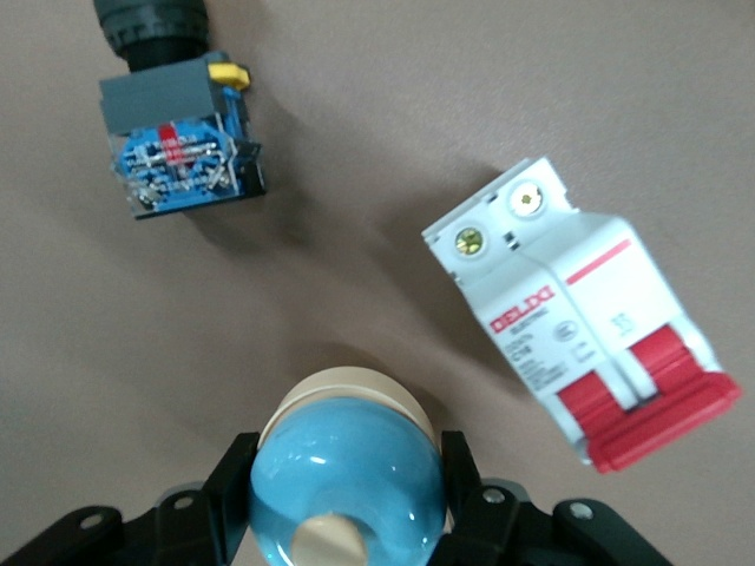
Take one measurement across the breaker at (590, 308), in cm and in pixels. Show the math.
Real span ~ 3.5 cm
Endpoints: (510, 362), (655, 265)
Span in pixels = sqrt((655 - 510)**2 + (362 - 265)**2) = 174 px
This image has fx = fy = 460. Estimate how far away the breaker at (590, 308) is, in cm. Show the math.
Depth = focal length * real span / span in pixels = 460 * 3.5 / 174 = 9.3 cm
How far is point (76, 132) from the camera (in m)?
0.15
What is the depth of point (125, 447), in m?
0.18
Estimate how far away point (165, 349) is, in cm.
16.9
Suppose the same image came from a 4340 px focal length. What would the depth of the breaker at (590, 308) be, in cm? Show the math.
Depth = focal length * real span / span in pixels = 4340 * 3.5 / 174 = 87.3 cm
